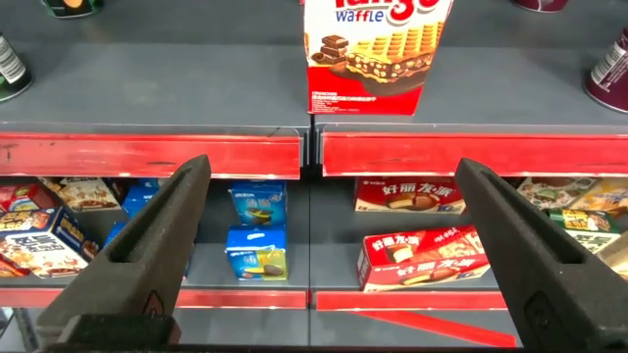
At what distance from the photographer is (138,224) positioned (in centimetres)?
8.6

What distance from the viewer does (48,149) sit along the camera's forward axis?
0.289m

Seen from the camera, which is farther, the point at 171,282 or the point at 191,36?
the point at 191,36

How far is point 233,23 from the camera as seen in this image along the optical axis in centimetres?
40.9

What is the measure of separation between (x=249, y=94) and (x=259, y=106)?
2.3 centimetres

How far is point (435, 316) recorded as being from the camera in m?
0.839

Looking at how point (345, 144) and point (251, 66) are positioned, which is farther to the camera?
point (251, 66)

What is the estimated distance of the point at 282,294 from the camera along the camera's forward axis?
0.584m

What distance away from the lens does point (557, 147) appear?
27.5 cm

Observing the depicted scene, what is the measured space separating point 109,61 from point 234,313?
67.0cm

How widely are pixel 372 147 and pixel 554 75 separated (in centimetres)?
22.0

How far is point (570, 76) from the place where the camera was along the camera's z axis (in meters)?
0.323

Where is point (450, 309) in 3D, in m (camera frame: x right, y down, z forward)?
(0.259, 0.244, 0.591)

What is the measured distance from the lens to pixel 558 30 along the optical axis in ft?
1.237

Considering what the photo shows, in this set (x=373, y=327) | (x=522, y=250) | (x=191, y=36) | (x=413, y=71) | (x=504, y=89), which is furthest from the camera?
(x=373, y=327)

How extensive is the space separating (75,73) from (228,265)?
1.273 feet

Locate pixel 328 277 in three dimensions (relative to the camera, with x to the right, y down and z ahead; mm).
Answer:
(31, 185, 598)

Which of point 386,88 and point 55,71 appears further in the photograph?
point 55,71

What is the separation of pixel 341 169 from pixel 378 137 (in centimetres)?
4.2

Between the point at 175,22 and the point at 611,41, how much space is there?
0.522 meters

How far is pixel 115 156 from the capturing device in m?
0.289

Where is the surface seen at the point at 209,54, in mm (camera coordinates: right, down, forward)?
(-117, -143, 366)

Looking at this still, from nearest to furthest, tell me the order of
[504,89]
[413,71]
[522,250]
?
1. [522,250]
2. [413,71]
3. [504,89]
